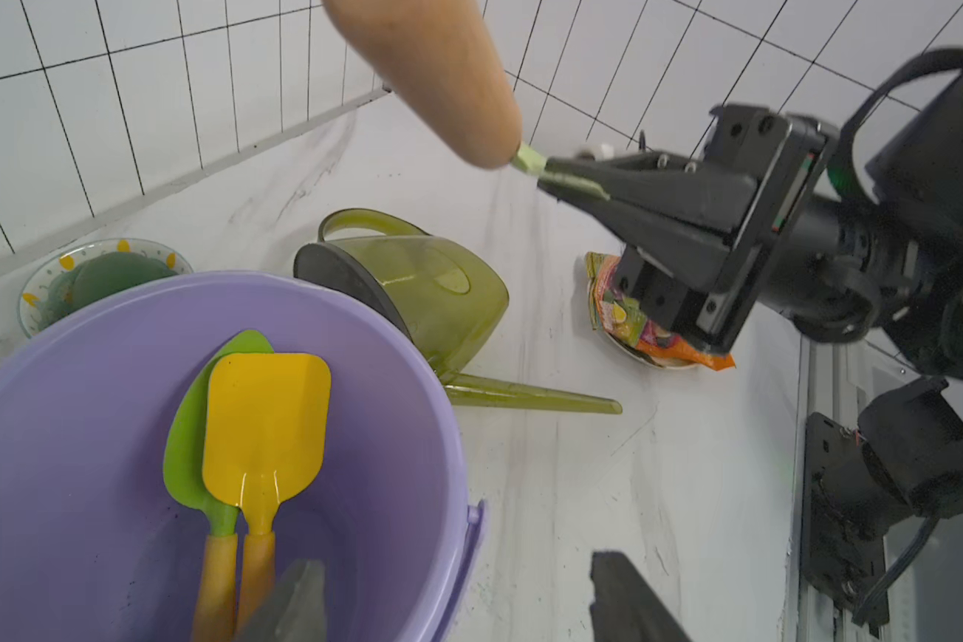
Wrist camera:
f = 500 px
The gripper tips — how far from the green shovel at (186,439) in cm? No need to be exact. Format: JSON

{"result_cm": 20}

Is the gripper going to be short of the yellow shovel at (266,424) even after moving 10 cm in the direction it points? Format: JSON

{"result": true}

Would the gripper have to move left or right to meet the yellow shovel at (266,424)? Format: JSON

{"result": "left"}

